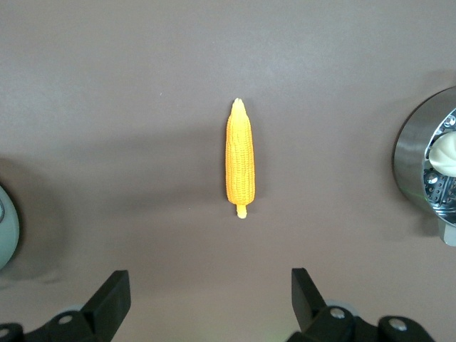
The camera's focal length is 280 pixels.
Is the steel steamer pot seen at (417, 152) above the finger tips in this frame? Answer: Yes.
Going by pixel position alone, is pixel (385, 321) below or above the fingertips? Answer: In the photo, pixel (385, 321) is below the fingertips.
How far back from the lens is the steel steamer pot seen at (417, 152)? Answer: The distance between the lens and the steel steamer pot is 438 mm.
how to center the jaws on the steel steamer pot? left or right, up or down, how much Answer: Aiming the tool tip at the steel steamer pot without moving forward requires 314 mm to the right and 58 mm up.
